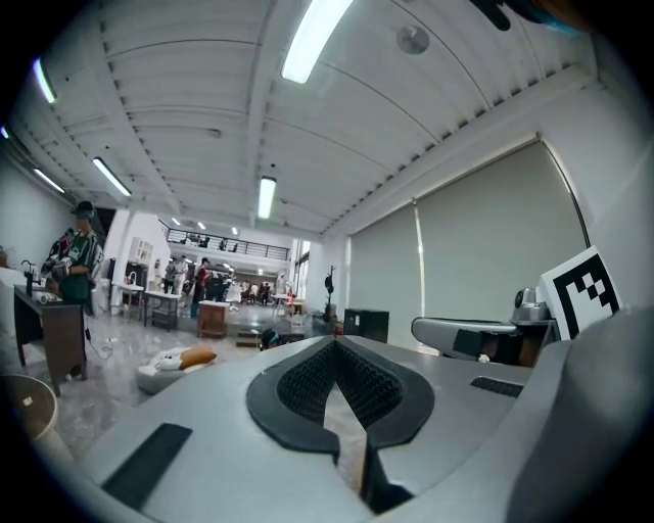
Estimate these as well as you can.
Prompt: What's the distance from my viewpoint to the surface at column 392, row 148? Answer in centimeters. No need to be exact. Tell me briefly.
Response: 151 cm or so.

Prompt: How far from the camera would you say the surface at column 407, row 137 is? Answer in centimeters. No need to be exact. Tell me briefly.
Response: It's roughly 132 cm from the lens.

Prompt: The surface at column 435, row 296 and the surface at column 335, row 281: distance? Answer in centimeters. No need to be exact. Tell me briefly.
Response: I'd say 211 cm.

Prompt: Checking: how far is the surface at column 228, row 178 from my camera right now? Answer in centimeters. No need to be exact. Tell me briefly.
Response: Close to 201 cm.

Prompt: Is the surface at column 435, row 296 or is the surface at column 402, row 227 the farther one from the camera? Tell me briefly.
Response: Probably the surface at column 402, row 227.

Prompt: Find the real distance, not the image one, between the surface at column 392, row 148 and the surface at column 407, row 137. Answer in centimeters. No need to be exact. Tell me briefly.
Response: About 22 cm.

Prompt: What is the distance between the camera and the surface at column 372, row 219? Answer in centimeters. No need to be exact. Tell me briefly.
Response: 264 cm from the camera.

